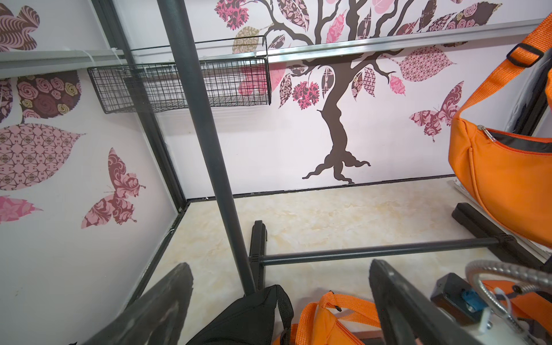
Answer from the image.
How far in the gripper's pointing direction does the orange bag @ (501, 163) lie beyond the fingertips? ~20.3 centimeters
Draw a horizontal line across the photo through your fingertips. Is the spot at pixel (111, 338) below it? Yes
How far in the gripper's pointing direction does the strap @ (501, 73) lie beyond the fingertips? ~24.6 centimeters
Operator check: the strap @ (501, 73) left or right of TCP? Right
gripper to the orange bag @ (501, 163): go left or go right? Right
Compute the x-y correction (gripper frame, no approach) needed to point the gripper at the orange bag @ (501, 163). Right by 34.4 centimeters; down by 4.3 centimeters
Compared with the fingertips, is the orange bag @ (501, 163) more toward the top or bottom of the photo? Top
